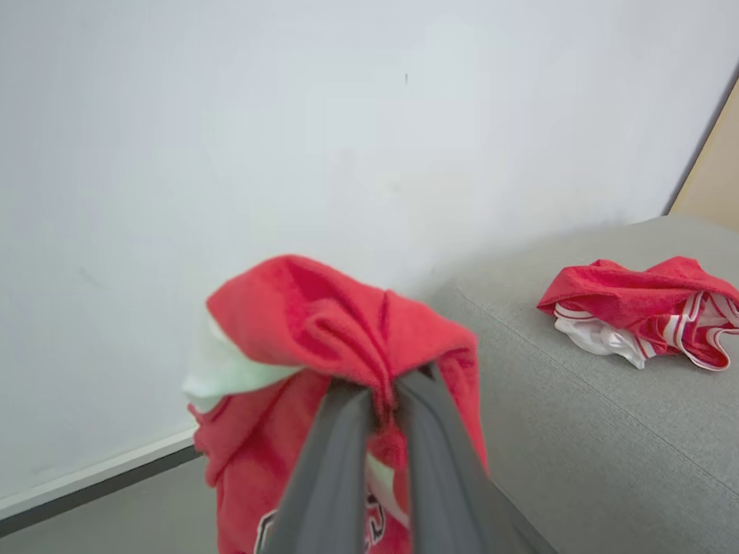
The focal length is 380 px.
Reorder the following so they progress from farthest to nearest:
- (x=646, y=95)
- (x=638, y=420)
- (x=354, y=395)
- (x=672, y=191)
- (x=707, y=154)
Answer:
1. (x=672, y=191)
2. (x=707, y=154)
3. (x=646, y=95)
4. (x=638, y=420)
5. (x=354, y=395)

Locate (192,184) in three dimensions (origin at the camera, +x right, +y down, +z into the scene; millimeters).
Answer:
(-201, -106, 434)

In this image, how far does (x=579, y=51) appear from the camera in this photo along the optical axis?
2.305 feet

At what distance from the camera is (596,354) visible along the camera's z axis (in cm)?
46.1

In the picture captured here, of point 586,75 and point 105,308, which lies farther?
point 586,75

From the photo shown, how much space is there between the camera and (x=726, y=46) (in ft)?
3.46

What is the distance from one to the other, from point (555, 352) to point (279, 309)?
47.8 cm

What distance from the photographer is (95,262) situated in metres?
0.41

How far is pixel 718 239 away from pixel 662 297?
2.163 feet

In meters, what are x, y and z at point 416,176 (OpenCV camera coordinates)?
(0.078, -0.165, 0.626)

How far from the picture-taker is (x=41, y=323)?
406mm

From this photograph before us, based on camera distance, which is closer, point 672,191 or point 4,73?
point 4,73

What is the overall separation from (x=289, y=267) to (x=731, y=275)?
2.965 ft

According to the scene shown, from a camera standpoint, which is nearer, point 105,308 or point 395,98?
point 105,308

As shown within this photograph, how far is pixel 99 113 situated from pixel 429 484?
0.44 m

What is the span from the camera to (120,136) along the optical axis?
0.37 metres

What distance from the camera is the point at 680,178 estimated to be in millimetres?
1408

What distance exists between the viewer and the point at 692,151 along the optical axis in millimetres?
1349

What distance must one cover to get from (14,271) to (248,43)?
0.33 meters

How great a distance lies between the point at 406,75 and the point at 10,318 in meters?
0.55

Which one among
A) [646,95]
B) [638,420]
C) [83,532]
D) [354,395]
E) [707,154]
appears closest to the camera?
[354,395]

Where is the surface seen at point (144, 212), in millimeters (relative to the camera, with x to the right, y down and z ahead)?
(-248, -71, 417)

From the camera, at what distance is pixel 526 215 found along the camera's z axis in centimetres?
87.9
